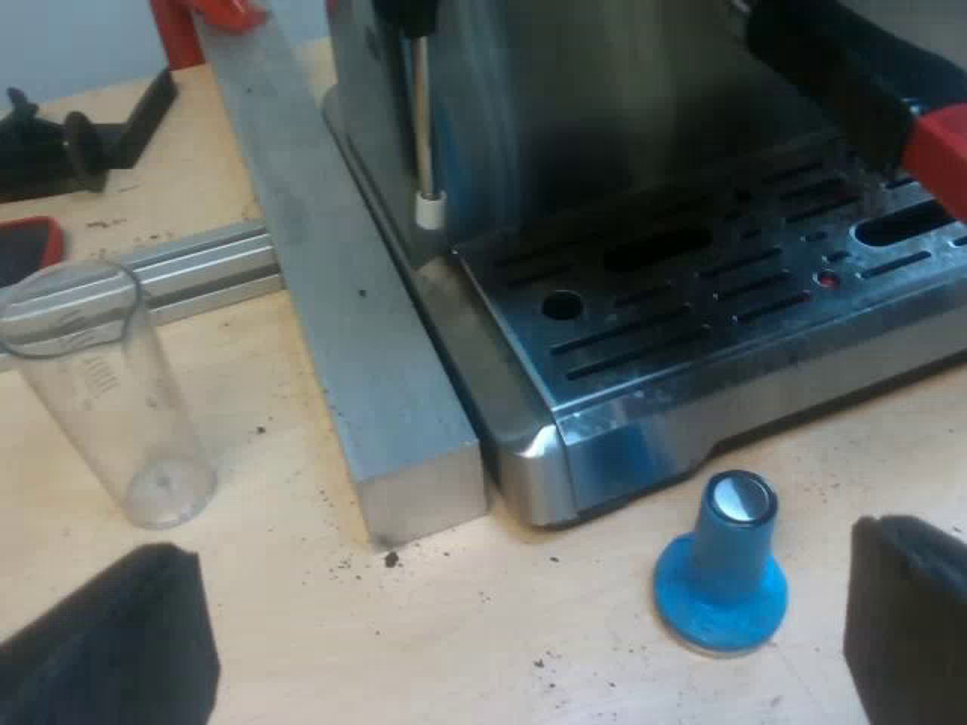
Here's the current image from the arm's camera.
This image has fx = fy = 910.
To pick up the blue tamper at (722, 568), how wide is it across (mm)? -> 45
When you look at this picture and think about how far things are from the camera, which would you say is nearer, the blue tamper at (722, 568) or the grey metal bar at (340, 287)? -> blue tamper
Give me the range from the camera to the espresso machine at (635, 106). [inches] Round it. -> 17
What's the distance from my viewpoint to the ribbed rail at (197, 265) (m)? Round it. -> 0.48
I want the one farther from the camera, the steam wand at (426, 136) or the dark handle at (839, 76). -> steam wand
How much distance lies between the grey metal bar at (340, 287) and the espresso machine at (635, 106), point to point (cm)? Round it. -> 16
